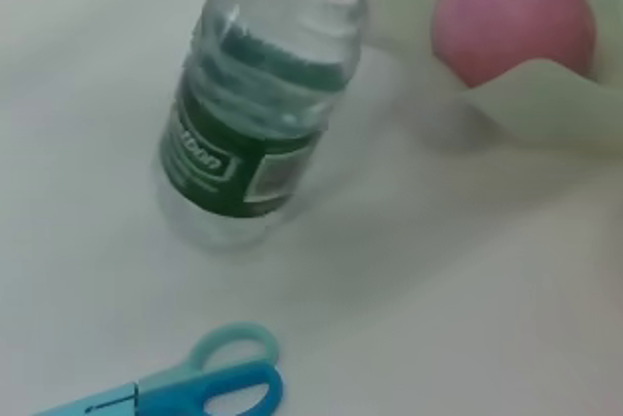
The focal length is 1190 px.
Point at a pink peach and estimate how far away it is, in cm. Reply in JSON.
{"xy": [517, 18], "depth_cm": 46.9}
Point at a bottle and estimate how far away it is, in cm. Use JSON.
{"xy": [267, 115], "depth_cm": 41.0}
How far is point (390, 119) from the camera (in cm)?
54.2
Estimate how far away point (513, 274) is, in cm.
43.2
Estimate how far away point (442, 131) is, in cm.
51.9
